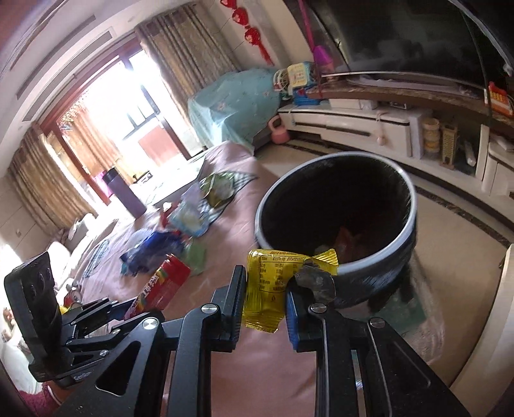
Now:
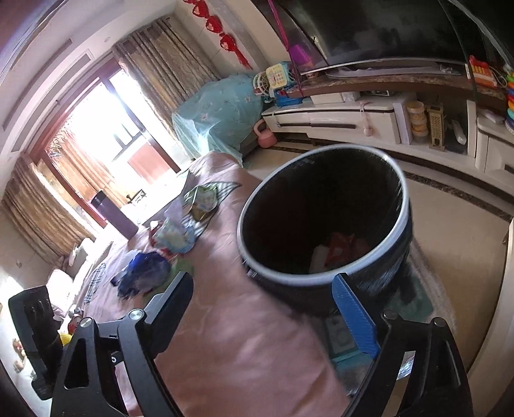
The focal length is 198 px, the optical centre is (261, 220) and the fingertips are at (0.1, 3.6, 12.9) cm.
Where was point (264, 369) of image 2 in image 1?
[273, 350]
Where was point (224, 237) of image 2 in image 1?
[240, 225]
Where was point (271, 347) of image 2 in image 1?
[281, 331]
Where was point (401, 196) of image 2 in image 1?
[409, 208]
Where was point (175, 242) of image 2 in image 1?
[191, 225]
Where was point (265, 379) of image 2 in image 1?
[273, 360]
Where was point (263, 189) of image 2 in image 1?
[282, 183]
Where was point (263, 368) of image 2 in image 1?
[272, 349]
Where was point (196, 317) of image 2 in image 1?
[205, 299]
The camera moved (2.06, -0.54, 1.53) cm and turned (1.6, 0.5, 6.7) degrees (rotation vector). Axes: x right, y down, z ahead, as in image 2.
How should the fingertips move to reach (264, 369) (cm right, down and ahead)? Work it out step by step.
In image 1: (273, 350)
Lens distortion: too large to triangulate
Estimated depth ≈ 13.1 cm
Right of the camera ≈ 0.3 cm
Down from the camera ≈ 12.5 cm
From the fingertips = (right, down, depth) − fingertips = (0.3, 12.5, 13.1) − (0.1, 3.6, 12.9) = (0.2, 8.9, 0.2) cm
Would the fingertips close on that exact spot? no
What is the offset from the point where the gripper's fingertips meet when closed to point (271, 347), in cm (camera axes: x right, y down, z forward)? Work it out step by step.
In image 1: (281, 331)
Lens distortion: too large to triangulate
Estimated depth ≈ 14.5 cm
Right of the camera ≈ 0.9 cm
Down from the camera ≈ 11.0 cm
From the fingertips = (right, down, depth) − fingertips = (0.9, 11.0, 14.5) − (0.1, 3.6, 12.9) = (0.8, 7.4, 1.6) cm
Would the fingertips close on that exact spot? no
